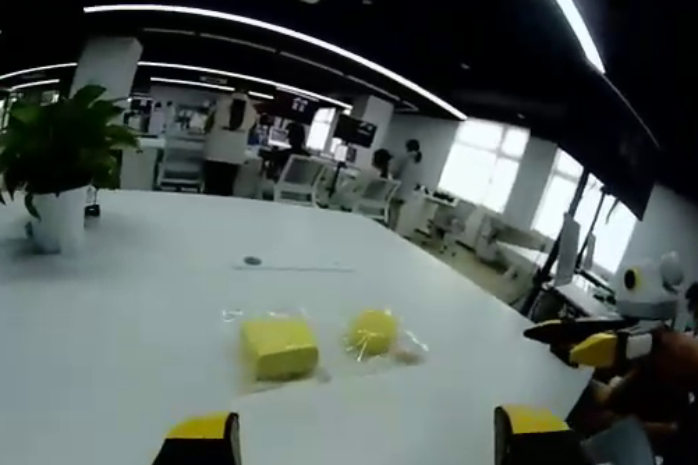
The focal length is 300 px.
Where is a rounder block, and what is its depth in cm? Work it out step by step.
Pixel: (372, 332)
Edges: (349, 333), (397, 333)
Span in the image = 397 - 349 = 48 px
Physical span ≈ 7.5 cm
Depth = focal length * physical span / span in the image = 300 * 7.5 / 48 = 46.9 cm
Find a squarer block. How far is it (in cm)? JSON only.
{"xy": [279, 347], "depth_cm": 33.3}
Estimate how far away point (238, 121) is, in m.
2.286
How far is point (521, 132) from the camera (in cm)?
442.4
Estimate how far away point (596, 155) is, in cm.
67.1
